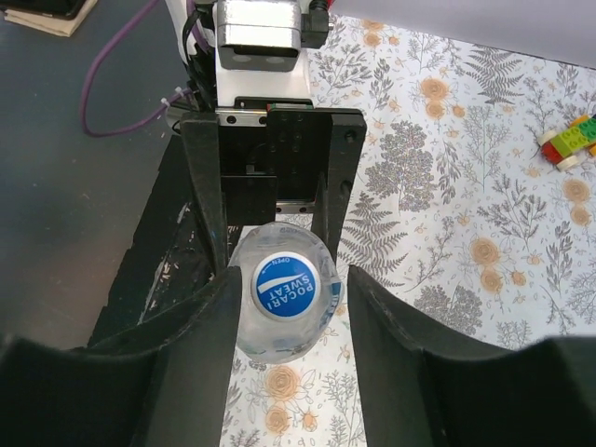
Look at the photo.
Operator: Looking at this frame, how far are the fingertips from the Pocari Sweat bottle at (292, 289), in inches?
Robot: 0.3 inches from the fingertips.
